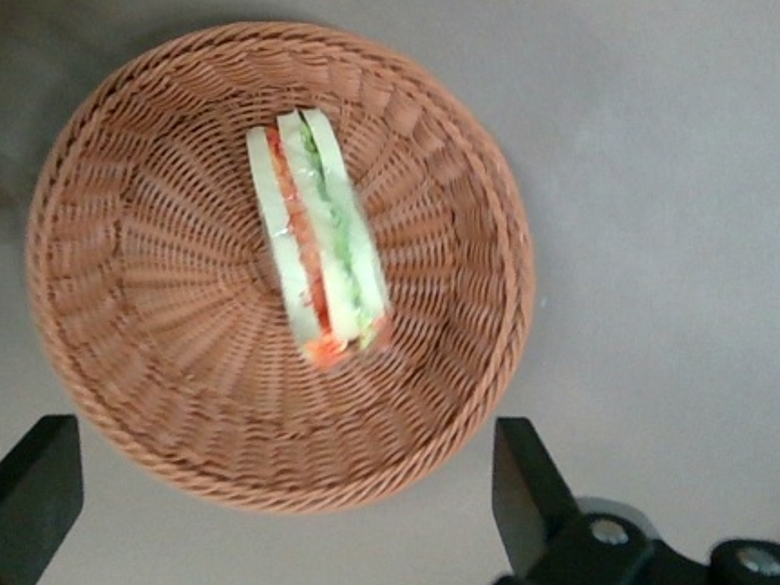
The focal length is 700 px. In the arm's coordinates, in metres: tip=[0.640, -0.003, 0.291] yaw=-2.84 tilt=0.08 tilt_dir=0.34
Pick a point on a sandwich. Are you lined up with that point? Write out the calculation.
Sandwich: pixel (319, 236)
Spot straight below the gripper: (350, 241)
Offset right in the picture: about -0.016 m
Offset up in the picture: about 0.002 m
Picture right, in the arm's axes = (cos(yaw), sin(yaw)) = (cos(-2.84), sin(-2.84)) = (-0.955, -0.297)
Picture up, in the arm's axes = (-sin(yaw), cos(yaw)) = (0.297, -0.955)
Move = offset right * picture right + offset up * picture up = -0.016 * (-0.955, -0.297) + 0.002 * (0.297, -0.955) = (0.016, 0.003) m
Target = tip + move = (0.640, -0.003) + (0.016, 0.003) = (0.656, 0.000) m
Distance to move = sqrt(0.016^2 + 0.003^2) = 0.016 m
Lined up (within 0.02 m)? 0.016 < 0.02, so yes
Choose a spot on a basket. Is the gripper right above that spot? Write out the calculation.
Basket: pixel (161, 357)
Spot straight below the gripper: (350, 241)
Offset right in the picture: about -0.133 m
Offset up in the picture: about -0.101 m
Picture right, in the arm's axes = (cos(yaw), sin(yaw)) = (cos(-2.84), sin(-2.84)) = (-0.955, -0.297)
Picture up, in the arm's axes = (-sin(yaw), cos(yaw)) = (0.297, -0.955)
Move = offset right * picture right + offset up * picture up = -0.133 * (-0.955, -0.297) + (-0.101) * (0.297, -0.955) = (0.097, 0.136) m
Target = tip + move = (0.640, -0.003) + (0.097, 0.136) = (0.737, 0.133) m
Distance to move = sqrt(0.097^2 + 0.136^2) = 0.167 m
Lined up (within 0.02 m)? 0.167 >= 0.02, so no
